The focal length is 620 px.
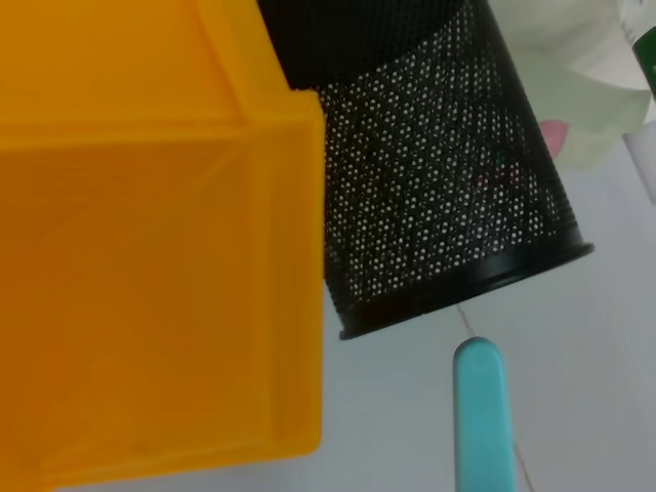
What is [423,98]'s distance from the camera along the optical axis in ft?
0.560

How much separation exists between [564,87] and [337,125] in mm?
149

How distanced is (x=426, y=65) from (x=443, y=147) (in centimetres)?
2.4

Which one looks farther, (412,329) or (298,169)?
(412,329)

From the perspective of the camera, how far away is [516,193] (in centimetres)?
17.0

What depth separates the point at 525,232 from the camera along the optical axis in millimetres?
166

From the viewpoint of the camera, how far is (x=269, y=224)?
118 mm

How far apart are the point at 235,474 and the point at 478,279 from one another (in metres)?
0.226

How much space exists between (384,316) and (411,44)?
75 millimetres

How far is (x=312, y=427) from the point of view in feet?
0.424

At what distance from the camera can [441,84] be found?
173 millimetres

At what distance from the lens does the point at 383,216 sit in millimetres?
171

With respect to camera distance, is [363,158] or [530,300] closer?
[363,158]

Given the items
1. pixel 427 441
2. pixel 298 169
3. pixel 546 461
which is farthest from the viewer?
pixel 546 461

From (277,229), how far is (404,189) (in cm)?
6.0

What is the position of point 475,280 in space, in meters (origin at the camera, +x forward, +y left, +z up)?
(0.160, -0.036, -0.008)

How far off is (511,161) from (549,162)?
2.0 centimetres

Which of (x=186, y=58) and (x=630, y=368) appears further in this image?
(x=630, y=368)

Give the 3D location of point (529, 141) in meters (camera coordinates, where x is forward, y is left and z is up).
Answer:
(0.181, -0.056, 0.031)

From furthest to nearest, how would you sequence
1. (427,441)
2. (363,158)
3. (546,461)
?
(546,461) → (427,441) → (363,158)

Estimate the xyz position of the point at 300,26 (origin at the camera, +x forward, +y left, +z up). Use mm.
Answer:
(177, 10, 63)

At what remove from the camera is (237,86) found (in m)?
0.108

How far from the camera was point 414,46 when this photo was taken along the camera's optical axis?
0.563 ft
